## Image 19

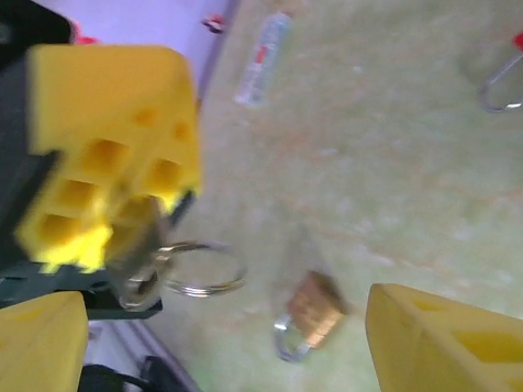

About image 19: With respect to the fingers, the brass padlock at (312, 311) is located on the right.
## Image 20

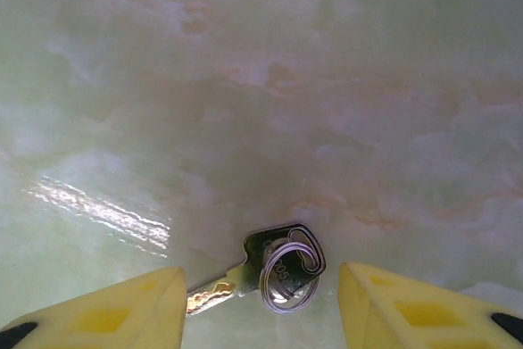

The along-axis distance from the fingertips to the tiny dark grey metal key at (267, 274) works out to 1 cm.
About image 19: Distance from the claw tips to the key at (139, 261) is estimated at 4 cm.
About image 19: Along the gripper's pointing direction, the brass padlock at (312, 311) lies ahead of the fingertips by 18 cm.
